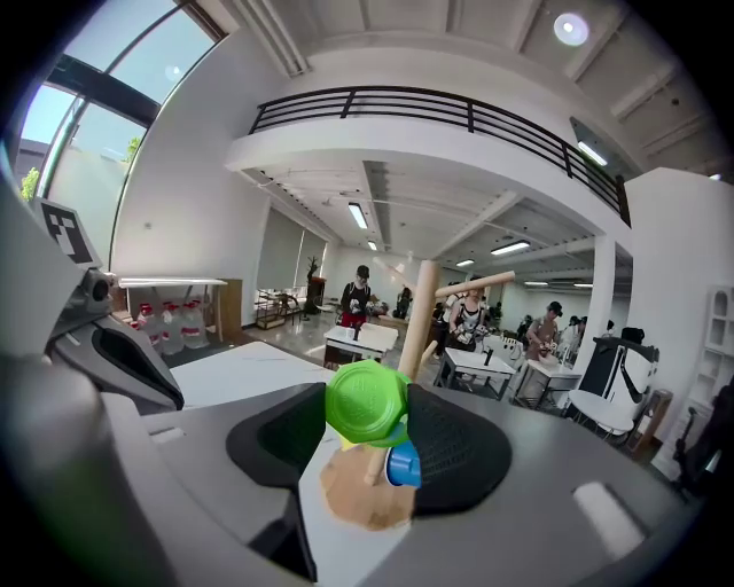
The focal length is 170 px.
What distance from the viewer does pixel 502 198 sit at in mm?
1797

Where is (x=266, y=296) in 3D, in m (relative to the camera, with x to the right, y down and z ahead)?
(-2.209, -0.067, 3.506)

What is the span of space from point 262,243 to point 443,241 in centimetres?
450.4

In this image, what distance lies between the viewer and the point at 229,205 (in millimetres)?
2126

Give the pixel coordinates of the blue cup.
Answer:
(405, 463)

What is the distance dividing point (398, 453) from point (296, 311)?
5.053m

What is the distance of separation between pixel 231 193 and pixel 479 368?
4.051 metres

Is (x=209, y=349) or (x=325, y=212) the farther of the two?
(x=325, y=212)

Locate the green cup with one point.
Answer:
[365,401]

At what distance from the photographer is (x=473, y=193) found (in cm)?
204.5

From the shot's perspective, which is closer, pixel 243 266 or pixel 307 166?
pixel 307 166

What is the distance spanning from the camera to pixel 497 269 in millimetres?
4683

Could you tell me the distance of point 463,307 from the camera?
72.76 inches

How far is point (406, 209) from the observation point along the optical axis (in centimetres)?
315.5

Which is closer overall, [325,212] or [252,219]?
[252,219]

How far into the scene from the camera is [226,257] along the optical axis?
2346 mm

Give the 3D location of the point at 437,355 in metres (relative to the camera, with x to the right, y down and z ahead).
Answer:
(1.584, 1.276, 3.650)

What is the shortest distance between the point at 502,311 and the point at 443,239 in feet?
9.363

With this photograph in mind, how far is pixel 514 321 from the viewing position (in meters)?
4.378
